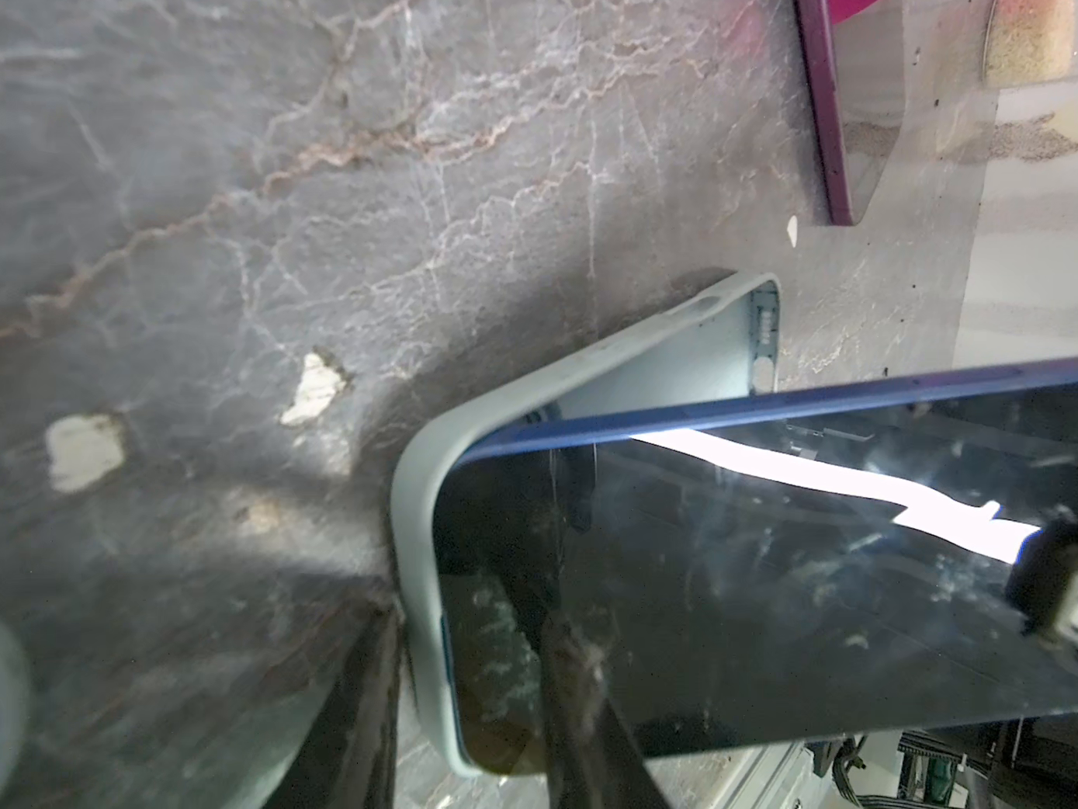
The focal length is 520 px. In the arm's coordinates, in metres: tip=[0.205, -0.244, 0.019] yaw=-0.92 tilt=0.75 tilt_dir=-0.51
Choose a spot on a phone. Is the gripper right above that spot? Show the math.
Phone: at (771, 548)
Where the gripper would land: (466, 638)
Gap right in the image ≈ 0.041 m
Gap up in the image ≈ 0.016 m
Image right, in the arm's axes = (cos(yaw), sin(yaw)) = (cos(-0.92), sin(-0.92)) = (0.606, -0.796)
Image up, in the arm's axes = (-sin(yaw), cos(yaw)) = (0.796, 0.606)
Move = gap right × image right + gap up × image up = 0.041 × (0.606, -0.796) + 0.016 × (0.796, 0.606) = (0.038, -0.023) m
Goal = tip + move = (0.205, -0.244) + (0.038, -0.023) = (0.243, -0.267) m
Length of the move = √(0.038² + (-0.023)²) = 0.044 m
Lined up (within 0.02 m)? 0.044 ≥ 0.02, so no
